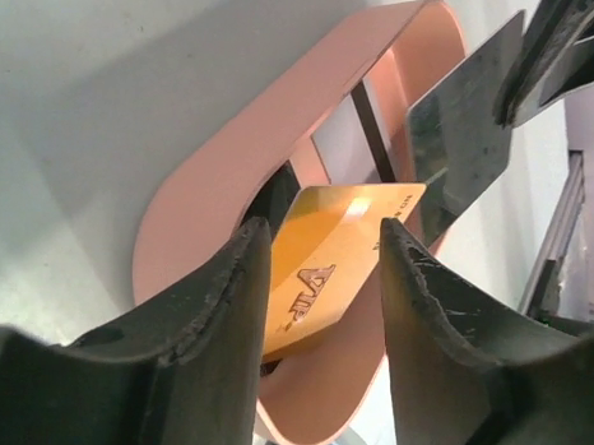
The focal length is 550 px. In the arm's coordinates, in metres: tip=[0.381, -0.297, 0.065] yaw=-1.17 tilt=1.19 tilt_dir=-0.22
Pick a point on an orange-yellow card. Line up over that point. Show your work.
Orange-yellow card: pixel (324, 250)
Spot straight below the gripper: (187, 214)
Error right in the image ≈ 0.015 m
Error up in the image ≈ -0.010 m
Image right, in the arm's axes = (cos(yaw), sin(yaw)) = (cos(-1.17), sin(-1.17)) = (0.390, -0.921)
Image up, in the arm's axes = (-sin(yaw), cos(yaw)) = (0.921, 0.390)
Move = error right · image right + error up · image up = 0.015 · (0.390, -0.921) + (-0.010) · (0.921, 0.390) = (-0.003, -0.018) m
New position = tip + move = (0.381, -0.297) + (-0.003, -0.018) = (0.378, -0.315) m
Distance to move = √((-0.003)² + (-0.018)²) = 0.018 m
Lined up before moving (within 0.02 m)? 0.018 < 0.02, so yes
